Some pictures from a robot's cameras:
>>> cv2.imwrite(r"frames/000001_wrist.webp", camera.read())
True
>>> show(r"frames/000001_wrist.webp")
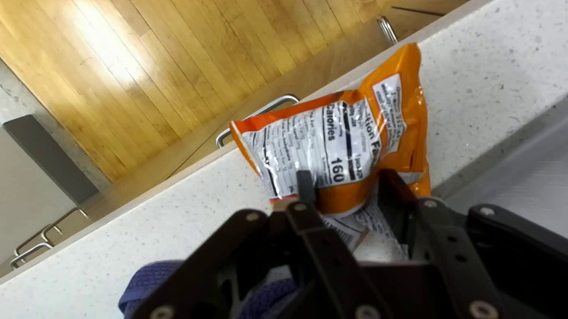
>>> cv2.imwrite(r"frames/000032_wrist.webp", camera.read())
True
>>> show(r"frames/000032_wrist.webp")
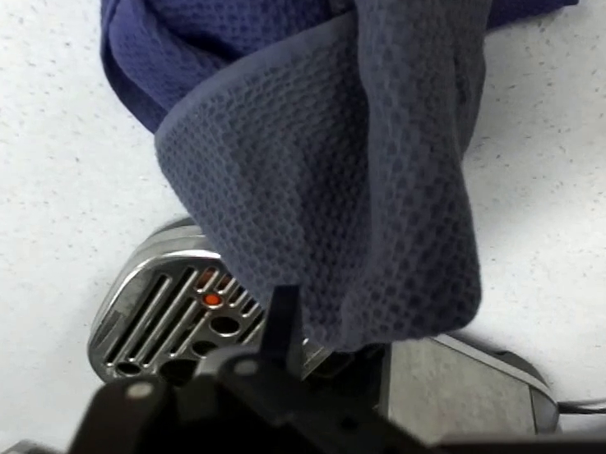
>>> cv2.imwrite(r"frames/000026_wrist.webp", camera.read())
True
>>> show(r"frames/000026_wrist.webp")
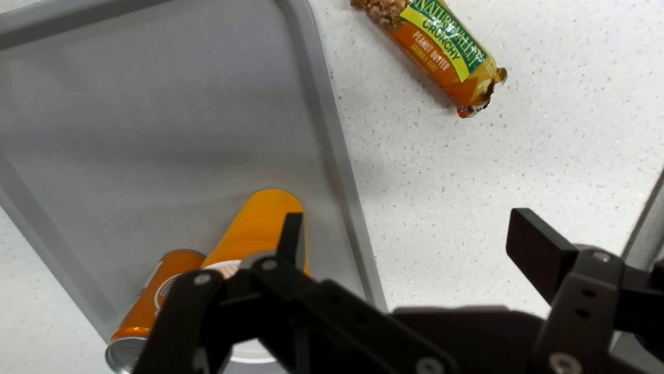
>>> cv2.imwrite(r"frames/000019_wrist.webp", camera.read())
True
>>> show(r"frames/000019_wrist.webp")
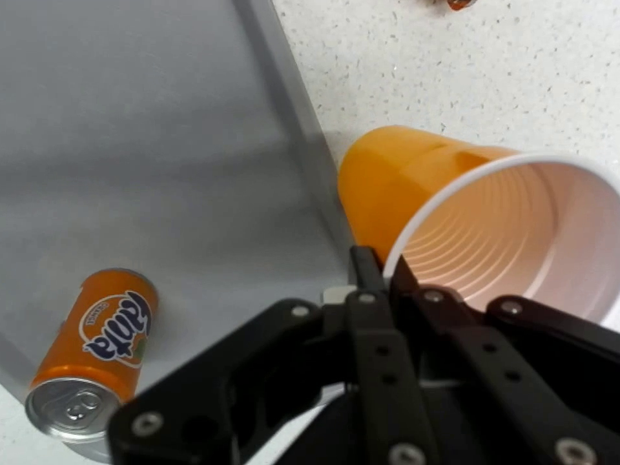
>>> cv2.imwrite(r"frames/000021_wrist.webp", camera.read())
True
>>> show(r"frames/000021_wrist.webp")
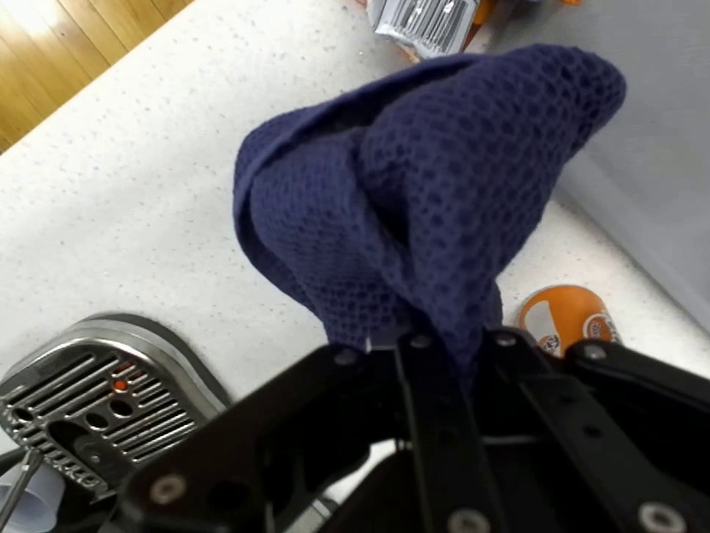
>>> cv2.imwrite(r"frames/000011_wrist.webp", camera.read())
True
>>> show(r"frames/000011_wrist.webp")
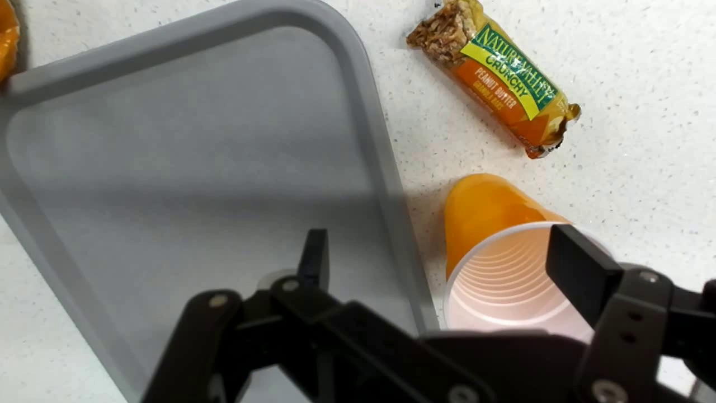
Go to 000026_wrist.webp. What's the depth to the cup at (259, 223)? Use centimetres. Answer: 27.8
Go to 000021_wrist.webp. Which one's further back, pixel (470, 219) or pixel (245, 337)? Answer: pixel (245, 337)
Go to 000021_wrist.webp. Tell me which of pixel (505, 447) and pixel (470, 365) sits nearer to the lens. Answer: pixel (505, 447)
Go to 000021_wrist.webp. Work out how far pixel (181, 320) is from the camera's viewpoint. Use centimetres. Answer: 42.0
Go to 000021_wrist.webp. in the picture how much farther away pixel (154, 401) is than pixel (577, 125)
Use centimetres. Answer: 25.9
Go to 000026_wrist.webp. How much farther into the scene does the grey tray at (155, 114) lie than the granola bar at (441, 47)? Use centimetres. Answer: 4.8
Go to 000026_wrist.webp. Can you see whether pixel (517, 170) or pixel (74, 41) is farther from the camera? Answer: pixel (517, 170)
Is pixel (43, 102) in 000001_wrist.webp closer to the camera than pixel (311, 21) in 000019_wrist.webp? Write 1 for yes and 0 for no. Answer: 0
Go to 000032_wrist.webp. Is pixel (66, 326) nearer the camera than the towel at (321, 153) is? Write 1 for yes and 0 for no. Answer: 0
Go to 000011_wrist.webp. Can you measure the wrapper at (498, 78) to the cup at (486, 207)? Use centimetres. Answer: 8.1
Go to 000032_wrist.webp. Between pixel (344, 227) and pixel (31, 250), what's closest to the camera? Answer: pixel (344, 227)
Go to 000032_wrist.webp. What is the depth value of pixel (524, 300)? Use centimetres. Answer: 41.8
